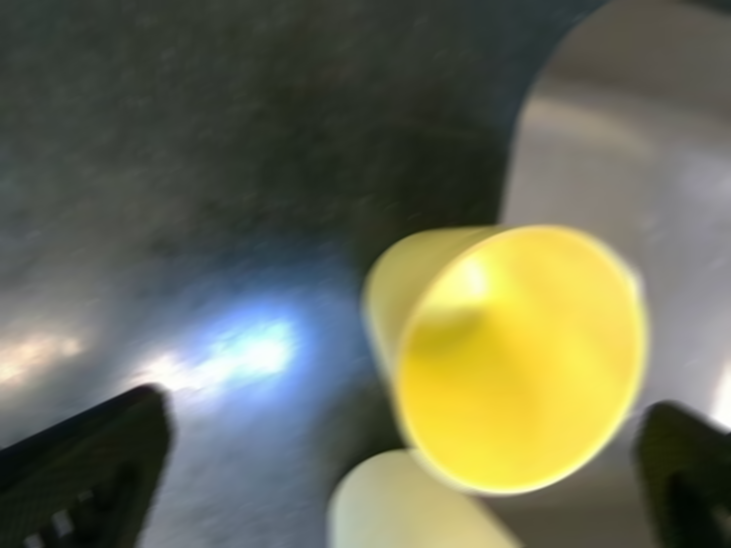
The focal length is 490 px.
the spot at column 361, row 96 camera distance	19 centimetres.
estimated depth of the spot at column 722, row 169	25 centimetres.
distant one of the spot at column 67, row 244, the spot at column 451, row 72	The spot at column 451, row 72.
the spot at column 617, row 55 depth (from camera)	22 centimetres.
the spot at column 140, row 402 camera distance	9 centimetres.
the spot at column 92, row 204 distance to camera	18 centimetres.
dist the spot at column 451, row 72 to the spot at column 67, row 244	16 centimetres.
